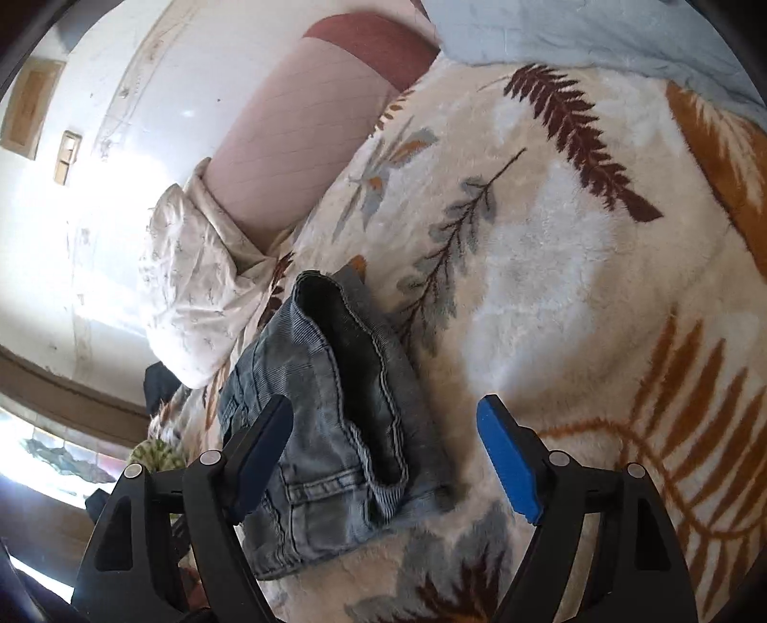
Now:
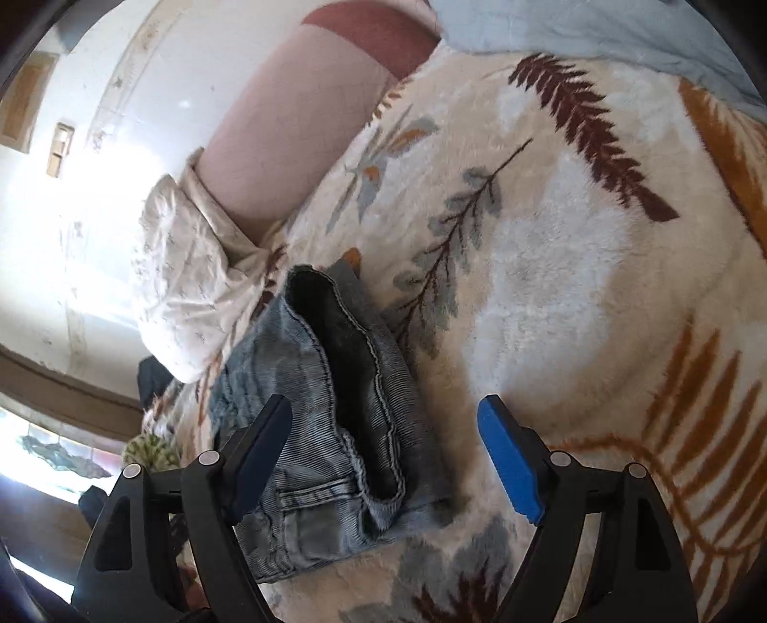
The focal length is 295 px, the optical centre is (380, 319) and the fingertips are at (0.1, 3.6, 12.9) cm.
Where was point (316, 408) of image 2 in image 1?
[324, 403]
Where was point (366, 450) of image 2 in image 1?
[371, 441]
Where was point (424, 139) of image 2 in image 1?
[424, 150]
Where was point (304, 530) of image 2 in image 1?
[312, 522]
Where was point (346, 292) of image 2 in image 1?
[352, 297]
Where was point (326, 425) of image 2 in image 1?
[334, 418]
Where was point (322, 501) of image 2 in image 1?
[330, 493]
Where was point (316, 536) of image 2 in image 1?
[323, 528]
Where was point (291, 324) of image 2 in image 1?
[301, 325]
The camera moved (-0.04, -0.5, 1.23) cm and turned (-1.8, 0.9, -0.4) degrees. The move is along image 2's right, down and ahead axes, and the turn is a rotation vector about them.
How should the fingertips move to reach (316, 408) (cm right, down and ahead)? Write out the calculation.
Match in image 1: (324, 403)
Lens distortion: small
With the camera's turn undone = (324, 403) rotated by (1.8, -0.9, 0.4) degrees = (319, 393)
Parallax in y = 393 - 408 = -15 px
Pixels from centre = 393 - 319 = 74 px
Depth = (focal length * move down - pixels from centre * move ahead) / parallax = (295 * (-0.5) - 74 * 1.23) / (-15) = (-147.5 - 91.02) / (-15) = -238.52 / (-15) = 15.9 cm
Right of the camera: about -3.7 cm
Down from the camera: about 5.0 cm
From the fingertips = (right, down, depth) - fingertips = (-3.7, 5.0, 15.9) - (0.1, 3.6, 12.9) = (-3.8, 1.4, 3.0) cm
Between the fingers? no
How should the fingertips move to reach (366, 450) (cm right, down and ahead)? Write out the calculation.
Match in image 1: (371, 441)
Lens distortion: small
With the camera's turn undone = (371, 441) rotated by (1.8, -0.9, 0.4) degrees = (366, 430)
Parallax in y = 430 - 450 = -20 px
Pixels from centre = 430 - 319 = 111 px
Depth = (focal length * move down - pixels from centre * move ahead) / parallax = (295 * (-0.5) - 111 * 1.23) / (-20) = (-147.5 - 136.53) / (-20) = -284.03 / (-20) = 14.2 cm
Right of the camera: about -0.8 cm
Down from the camera: about 6.8 cm
From the fingertips = (right, down, depth) - fingertips = (-0.8, 6.8, 14.2) - (0.1, 3.6, 12.9) = (-0.9, 3.2, 1.3) cm
Between the fingers? no
